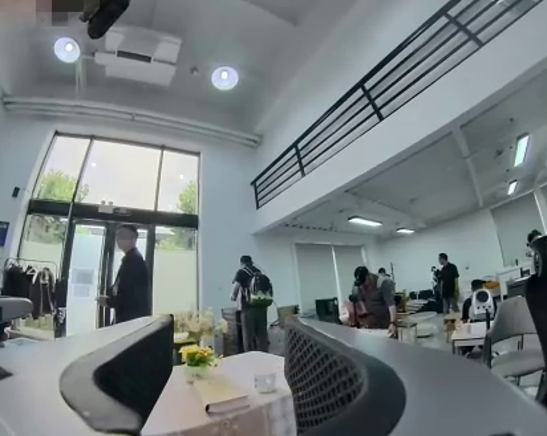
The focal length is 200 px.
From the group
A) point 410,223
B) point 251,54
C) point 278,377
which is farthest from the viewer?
point 410,223

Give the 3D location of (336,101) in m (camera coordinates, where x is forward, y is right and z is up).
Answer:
(2.872, 1.016, 1.758)

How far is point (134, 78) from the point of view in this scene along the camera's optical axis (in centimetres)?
286.1

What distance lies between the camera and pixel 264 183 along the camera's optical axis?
4428mm

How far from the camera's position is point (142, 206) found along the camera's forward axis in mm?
3372

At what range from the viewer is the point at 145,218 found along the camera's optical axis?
10.811ft

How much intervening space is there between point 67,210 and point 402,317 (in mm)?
7035

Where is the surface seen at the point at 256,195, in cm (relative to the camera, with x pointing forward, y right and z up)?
(454.8, -36.8, 51.4)

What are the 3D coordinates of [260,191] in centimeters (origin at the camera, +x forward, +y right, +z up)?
(448.3, -27.2, 59.5)

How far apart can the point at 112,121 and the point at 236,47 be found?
3024mm

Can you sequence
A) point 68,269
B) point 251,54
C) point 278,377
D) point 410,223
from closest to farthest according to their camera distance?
point 278,377 < point 68,269 < point 251,54 < point 410,223

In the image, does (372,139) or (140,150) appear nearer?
(372,139)

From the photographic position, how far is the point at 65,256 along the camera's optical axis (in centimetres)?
224.9

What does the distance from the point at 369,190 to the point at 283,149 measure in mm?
1796

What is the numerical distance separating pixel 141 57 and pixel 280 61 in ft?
8.778

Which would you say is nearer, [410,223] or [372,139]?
[372,139]

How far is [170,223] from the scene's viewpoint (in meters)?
3.548

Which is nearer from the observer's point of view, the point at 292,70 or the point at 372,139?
the point at 372,139

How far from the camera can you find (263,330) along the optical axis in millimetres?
2723

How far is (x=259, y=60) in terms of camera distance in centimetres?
353.2

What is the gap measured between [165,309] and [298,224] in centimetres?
333.7

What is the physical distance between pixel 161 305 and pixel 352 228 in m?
4.872

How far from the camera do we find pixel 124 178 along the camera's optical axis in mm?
3318
